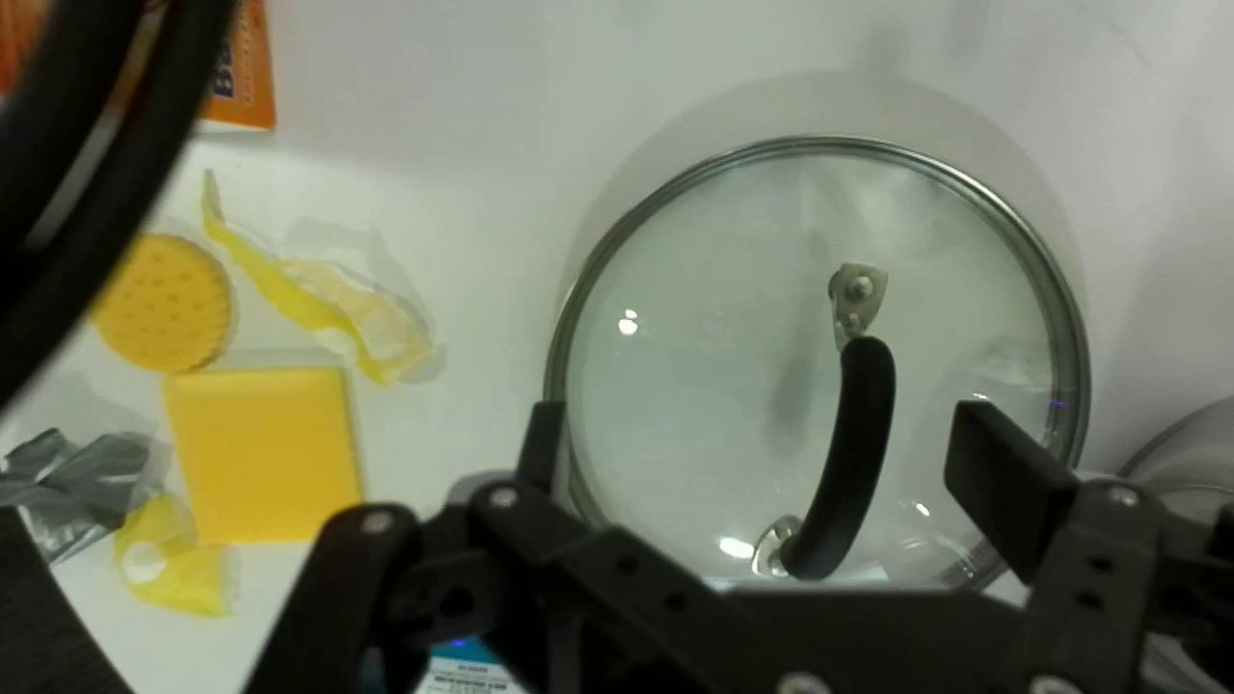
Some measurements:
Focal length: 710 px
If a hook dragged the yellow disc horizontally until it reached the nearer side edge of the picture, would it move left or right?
left

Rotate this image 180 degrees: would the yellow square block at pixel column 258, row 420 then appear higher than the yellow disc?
yes

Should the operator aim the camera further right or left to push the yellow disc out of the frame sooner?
right

